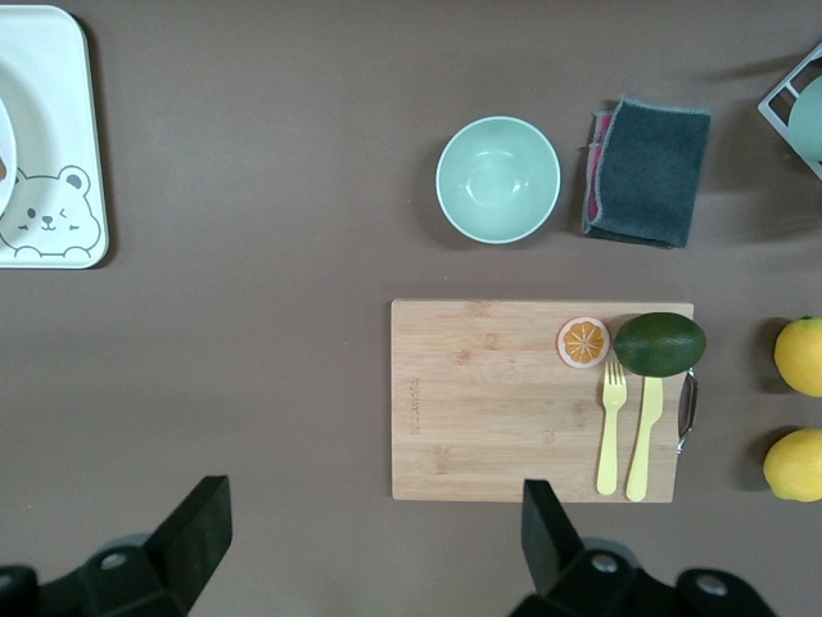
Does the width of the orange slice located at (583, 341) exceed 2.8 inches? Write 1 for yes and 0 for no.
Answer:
0
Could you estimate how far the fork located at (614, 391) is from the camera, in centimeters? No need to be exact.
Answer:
55 centimeters
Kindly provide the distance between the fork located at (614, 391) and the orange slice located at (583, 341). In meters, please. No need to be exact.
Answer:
0.07 meters
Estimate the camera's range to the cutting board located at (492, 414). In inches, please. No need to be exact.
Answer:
22 inches
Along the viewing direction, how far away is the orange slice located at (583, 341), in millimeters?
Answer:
542 millimeters
